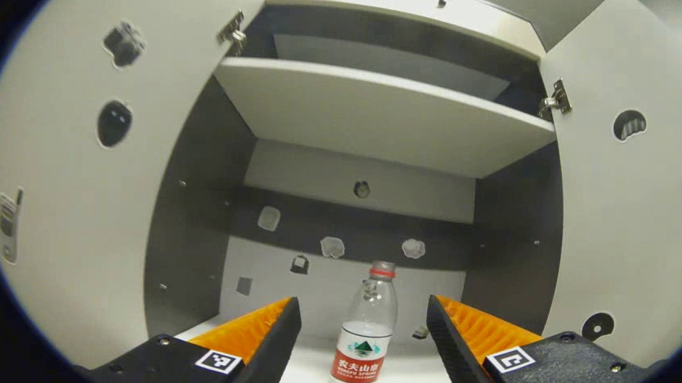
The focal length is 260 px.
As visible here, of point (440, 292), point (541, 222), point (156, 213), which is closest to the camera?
point (156, 213)

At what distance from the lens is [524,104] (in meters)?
0.326

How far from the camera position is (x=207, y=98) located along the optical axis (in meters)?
0.284

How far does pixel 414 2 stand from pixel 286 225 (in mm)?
495

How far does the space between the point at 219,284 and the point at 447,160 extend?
50.8 centimetres

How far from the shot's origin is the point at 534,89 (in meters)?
0.296

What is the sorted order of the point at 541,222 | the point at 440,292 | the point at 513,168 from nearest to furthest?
the point at 541,222
the point at 513,168
the point at 440,292

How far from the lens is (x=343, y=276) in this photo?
46.9 centimetres

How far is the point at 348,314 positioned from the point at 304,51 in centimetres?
47.5

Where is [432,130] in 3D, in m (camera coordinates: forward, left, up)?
(0.337, -0.127, 0.097)

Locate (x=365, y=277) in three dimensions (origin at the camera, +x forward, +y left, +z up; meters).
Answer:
(0.468, -0.044, -0.186)

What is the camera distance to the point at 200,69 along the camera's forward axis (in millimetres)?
232

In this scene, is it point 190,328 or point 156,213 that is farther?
point 190,328

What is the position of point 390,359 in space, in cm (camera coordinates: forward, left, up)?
(39.4, -8.2, -36.7)

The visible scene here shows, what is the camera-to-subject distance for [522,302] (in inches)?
10.75

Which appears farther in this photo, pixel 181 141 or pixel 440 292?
pixel 440 292

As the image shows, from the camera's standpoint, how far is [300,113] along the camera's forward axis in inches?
14.48

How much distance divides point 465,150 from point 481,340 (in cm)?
35.0

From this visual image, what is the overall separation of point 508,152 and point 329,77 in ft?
0.962

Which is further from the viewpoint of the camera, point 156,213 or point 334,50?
point 334,50

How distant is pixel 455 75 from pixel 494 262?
0.383 m

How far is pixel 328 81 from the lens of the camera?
27.6cm

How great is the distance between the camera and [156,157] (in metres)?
0.208
